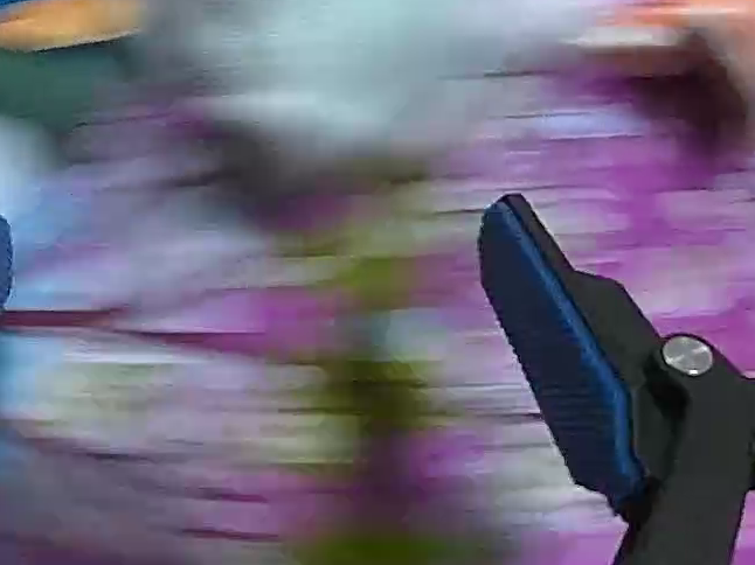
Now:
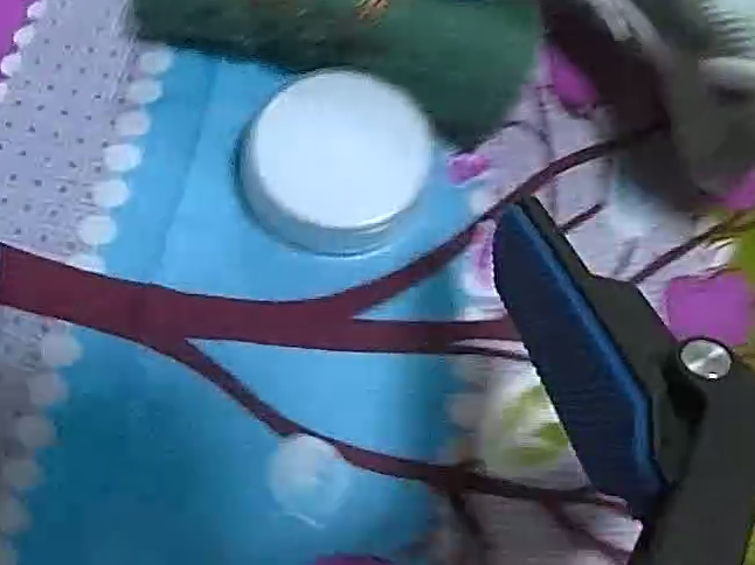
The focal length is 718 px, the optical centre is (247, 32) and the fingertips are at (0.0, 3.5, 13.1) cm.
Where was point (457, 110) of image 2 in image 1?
[57, 144]
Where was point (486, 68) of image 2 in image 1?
[71, 109]
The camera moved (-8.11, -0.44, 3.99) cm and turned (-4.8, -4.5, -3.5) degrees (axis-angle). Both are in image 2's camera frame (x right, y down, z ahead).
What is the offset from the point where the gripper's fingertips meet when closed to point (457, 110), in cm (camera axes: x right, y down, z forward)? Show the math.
Same point in image 1: (57, 144)
Lens distortion: small
With the camera's turn undone = (57, 144) rotated by (4.8, 4.5, 3.5) degrees = (113, 72)
Shift in x = 113 - 457 = -344 px
Pixels from centre = 113 - 247 = -134 px
Depth = (focal length × move right - pixels from centre × move ahead) / shift = (718 × (-8.11) - (-134) × 3.99) / (-344) = (-5822.98 - (-534.66)) / (-344) = -5288.32 / (-344) = 15.4 cm
Right of the camera = (x - centre x) × depth / focal length = (457 - 247) × 15.4 / 718 = 4.5 cm
Down from the camera = (y - centre y) × depth / focal length = (110 - 32) × 15.4 / 718 = 1.7 cm
Offset = (right, down, depth) - fingertips = (4.5, 1.7, 15.4) - (0.0, 3.5, 13.1) = (4.5, -1.8, 2.3) cm
Would closing now pinch that exact spot? no
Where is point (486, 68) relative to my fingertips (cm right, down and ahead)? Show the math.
Same point in image 1: (71, 109)
Lens distortion: small
With the camera's turn undone = (71, 109) rotated by (4.8, 4.5, 3.5) degrees = (128, 39)
Shift in x = 128 - 486 = -358 px
Pixels from centre = 128 - 247 = -119 px
Depth = (focal length × move right - pixels from centre × move ahead) / shift = (718 × (-8.11) - (-119) × 3.99) / (-358) = (-5822.98 - (-474.81)) / (-358) = -5348.17 / (-358) = 14.9 cm
Right of the camera ≈ 5.2 cm
Down from the camera ≈ 0.8 cm
Offset = (right, down, depth) - fingertips = (5.2, 0.8, 14.9) - (0.0, 3.5, 13.1) = (5.2, -2.7, 1.8) cm
Would closing now pinch that exact spot? no
